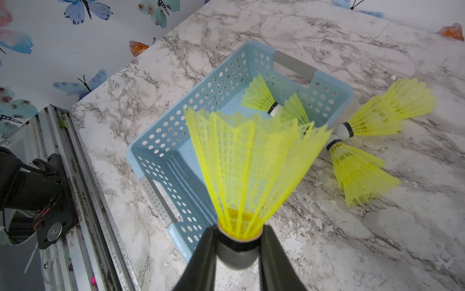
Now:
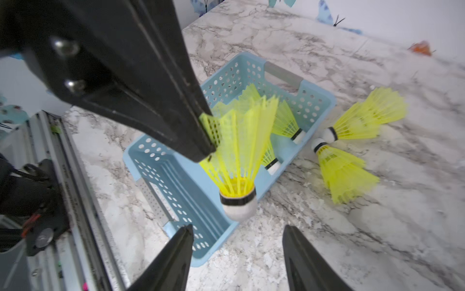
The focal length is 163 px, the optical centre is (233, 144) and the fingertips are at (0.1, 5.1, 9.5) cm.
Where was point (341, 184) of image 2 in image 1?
[356, 185]
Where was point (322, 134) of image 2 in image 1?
[336, 130]
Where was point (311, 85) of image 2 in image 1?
[325, 76]
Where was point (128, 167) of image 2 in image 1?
[131, 165]
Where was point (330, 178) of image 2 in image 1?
[345, 179]
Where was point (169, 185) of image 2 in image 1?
[173, 182]
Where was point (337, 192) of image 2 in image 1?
[352, 194]
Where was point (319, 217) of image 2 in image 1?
[331, 219]
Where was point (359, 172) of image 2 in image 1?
[377, 173]
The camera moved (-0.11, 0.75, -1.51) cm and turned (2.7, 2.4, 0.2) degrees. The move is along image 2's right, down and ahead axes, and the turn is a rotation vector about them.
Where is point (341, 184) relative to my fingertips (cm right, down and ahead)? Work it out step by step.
In image 1: (356, 185)
Lens distortion: small
Corrected for the turn = (356, 185) rotated by (-2.7, -2.4, -0.2) degrees = (347, 191)
Parallax in y = 191 - 184 = 7 px, too small to triangulate
Estimated depth ≈ 22.8 cm
Right of the camera ≈ 15.1 cm
Down from the camera ≈ 5.2 cm
Offset = (right, down, depth) - fingertips = (15.1, 5.2, 22.8) - (0.1, 5.1, 9.5) = (15.0, 0.1, 13.3) cm
Between the fingers? no
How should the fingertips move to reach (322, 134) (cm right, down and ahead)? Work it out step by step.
In image 1: (336, 130)
Lens distortion: small
Corrected for the turn = (336, 130) rotated by (-2.7, -2.4, -0.2) degrees = (326, 138)
Parallax in x = 326 - 322 = 4 px, too small to triangulate
Estimated depth ≈ 29.4 cm
Right of the camera ≈ 16.0 cm
Down from the camera ≈ -1.6 cm
Offset = (right, down, depth) - fingertips = (16.0, -1.6, 29.4) - (0.1, 5.1, 9.5) = (15.9, -6.7, 19.9) cm
Between the fingers? no
